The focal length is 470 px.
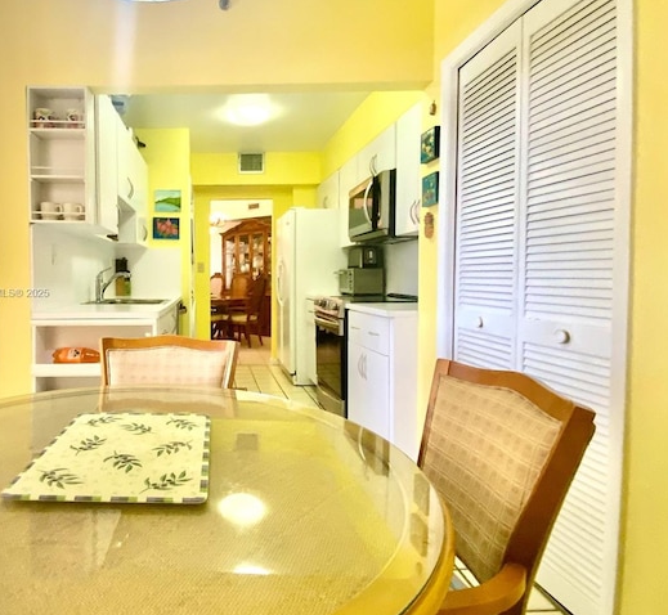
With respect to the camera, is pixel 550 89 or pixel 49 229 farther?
pixel 49 229

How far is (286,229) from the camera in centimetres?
479

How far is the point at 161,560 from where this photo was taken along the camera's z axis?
0.64m

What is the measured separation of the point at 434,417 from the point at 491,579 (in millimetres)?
413

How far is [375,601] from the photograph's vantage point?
578 millimetres

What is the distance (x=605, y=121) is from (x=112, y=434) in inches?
61.2

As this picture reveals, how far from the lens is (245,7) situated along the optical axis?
2220 millimetres

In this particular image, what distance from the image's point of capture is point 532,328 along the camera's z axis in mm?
1698

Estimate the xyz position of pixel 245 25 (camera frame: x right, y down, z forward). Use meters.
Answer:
(-0.44, -1.38, 2.23)

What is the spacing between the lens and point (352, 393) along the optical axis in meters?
3.25

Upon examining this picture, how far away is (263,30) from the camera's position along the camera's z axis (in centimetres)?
224

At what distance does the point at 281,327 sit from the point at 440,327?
323 cm

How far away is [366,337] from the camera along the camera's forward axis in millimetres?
2985

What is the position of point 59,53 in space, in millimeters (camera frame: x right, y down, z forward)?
(-1318, -1221, 2139)

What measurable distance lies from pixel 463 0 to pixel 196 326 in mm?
4742

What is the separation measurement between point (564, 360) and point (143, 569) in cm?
137

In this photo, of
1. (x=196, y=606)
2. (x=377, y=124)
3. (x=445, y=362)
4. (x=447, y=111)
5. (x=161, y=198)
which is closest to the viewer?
(x=196, y=606)

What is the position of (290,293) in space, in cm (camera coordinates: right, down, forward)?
(-45, -14, 471)

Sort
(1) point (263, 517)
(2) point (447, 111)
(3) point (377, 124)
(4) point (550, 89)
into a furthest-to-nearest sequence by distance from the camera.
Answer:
1. (3) point (377, 124)
2. (2) point (447, 111)
3. (4) point (550, 89)
4. (1) point (263, 517)

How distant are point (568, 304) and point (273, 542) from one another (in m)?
1.22

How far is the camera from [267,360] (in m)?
5.99

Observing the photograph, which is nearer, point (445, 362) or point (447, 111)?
point (445, 362)

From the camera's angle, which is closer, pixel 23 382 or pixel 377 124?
pixel 23 382
